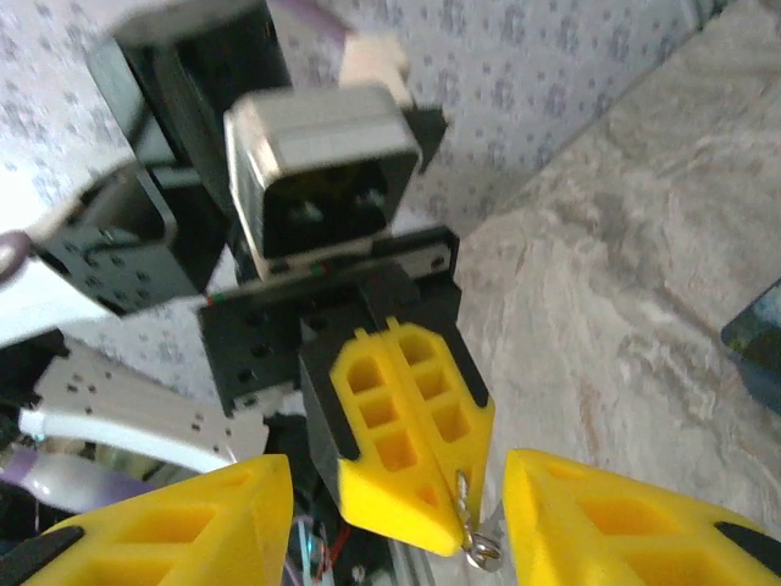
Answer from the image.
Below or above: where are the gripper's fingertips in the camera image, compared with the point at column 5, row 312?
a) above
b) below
b
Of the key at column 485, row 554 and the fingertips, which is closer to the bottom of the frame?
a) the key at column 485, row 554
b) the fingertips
a
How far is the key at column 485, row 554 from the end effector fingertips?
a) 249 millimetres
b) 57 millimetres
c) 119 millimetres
b
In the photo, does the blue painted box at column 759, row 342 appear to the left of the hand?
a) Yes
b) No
b
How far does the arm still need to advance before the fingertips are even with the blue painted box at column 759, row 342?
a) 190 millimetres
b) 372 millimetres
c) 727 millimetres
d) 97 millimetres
a
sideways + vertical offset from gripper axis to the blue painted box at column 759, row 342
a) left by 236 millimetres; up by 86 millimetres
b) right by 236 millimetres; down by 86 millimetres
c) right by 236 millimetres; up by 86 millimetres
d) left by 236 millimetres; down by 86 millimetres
b
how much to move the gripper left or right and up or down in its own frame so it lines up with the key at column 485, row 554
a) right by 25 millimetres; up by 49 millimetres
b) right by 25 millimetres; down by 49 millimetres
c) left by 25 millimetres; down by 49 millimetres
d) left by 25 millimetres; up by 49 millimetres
b
